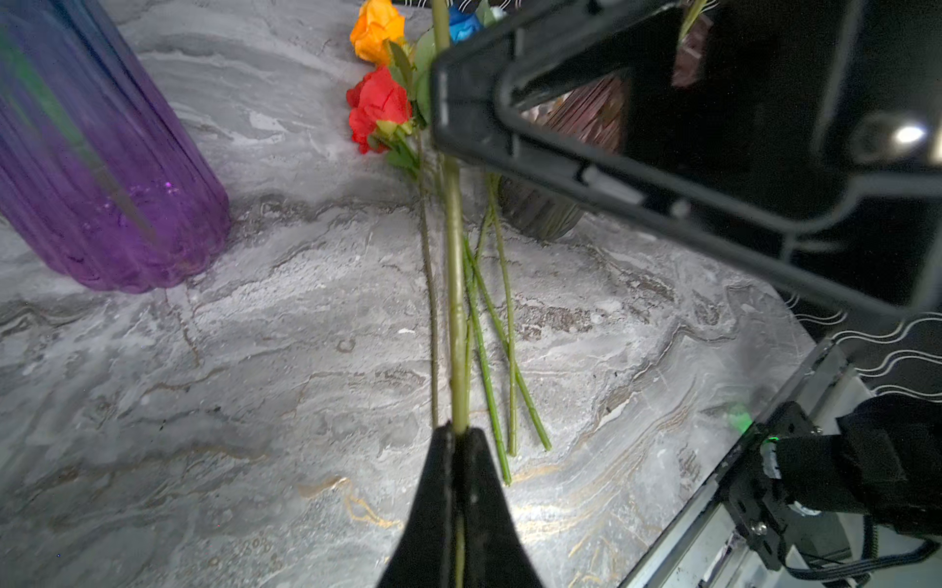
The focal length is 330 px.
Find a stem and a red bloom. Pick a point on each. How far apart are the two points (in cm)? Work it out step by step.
Stem: pixel (495, 319), depth ~ 32.0 cm
Red bloom: pixel (378, 101), depth ~ 33.8 cm
Gap in the image plane ~ 23.9 cm
Depth gap = 33.8 - 32.0 = 1.8 cm
Total distance = sqrt(gap in the image plane**2 + depth gap**2) = sqrt(23.9**2 + 1.8**2) = 24.0 cm
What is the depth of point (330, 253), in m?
0.298
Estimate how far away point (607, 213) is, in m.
0.063
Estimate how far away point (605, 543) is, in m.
0.271
